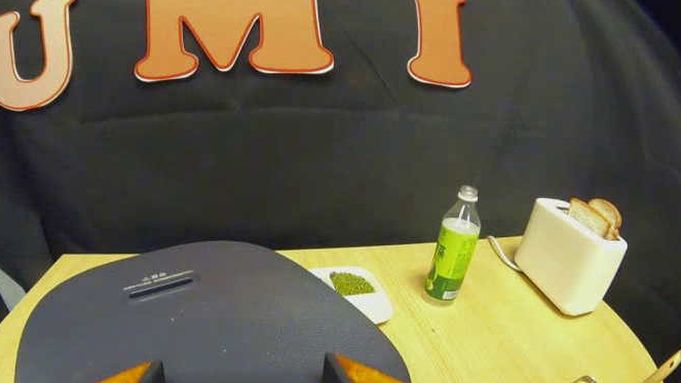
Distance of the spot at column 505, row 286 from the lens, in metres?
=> It's about 0.544 metres away.
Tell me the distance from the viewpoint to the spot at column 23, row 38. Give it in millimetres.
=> Roughly 373 millimetres from the viewpoint.
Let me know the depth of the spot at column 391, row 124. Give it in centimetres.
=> 63.2 centimetres or so.
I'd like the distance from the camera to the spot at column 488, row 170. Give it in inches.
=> Roughly 28.3 inches.
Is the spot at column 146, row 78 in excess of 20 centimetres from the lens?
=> Yes.
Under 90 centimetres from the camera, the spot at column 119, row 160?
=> Yes.
